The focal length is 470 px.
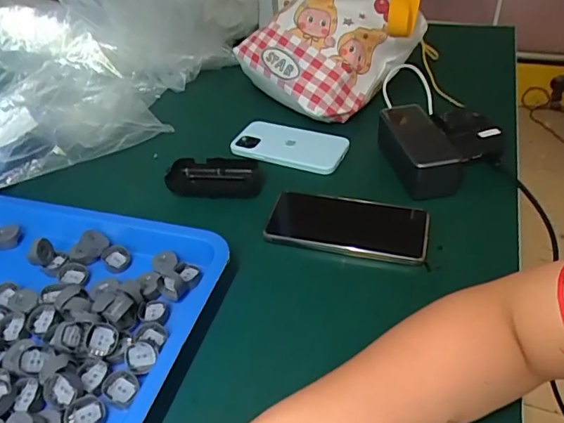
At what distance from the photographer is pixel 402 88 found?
693 millimetres

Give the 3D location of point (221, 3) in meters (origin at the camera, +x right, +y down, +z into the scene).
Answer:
(-0.095, -0.326, 0.739)

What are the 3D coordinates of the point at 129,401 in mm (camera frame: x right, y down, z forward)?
(-120, 150, 370)

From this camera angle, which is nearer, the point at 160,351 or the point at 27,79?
the point at 160,351

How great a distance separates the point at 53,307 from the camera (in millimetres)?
431

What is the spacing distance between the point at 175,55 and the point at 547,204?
4.231ft

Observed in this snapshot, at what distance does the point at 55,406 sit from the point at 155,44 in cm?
57.1

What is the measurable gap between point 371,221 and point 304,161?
0.382ft

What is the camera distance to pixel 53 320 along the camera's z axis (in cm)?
42.3

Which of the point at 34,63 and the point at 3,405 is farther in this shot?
the point at 34,63

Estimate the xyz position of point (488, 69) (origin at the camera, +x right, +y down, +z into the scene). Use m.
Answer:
(0.444, -0.306, 1.012)

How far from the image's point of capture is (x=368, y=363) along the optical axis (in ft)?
1.039

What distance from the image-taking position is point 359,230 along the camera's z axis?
0.544m

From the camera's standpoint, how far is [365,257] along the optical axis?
0.472m

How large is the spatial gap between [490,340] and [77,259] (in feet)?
1.272

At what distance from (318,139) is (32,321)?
1.278 ft

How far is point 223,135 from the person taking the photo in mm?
727

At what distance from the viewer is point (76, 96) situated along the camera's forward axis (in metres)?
0.729

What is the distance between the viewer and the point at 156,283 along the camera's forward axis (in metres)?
0.443

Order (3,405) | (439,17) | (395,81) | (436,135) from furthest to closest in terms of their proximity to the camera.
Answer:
1. (439,17)
2. (395,81)
3. (436,135)
4. (3,405)

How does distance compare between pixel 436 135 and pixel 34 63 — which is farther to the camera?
pixel 34 63

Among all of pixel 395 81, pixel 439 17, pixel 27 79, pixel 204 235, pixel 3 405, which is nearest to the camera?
pixel 3 405
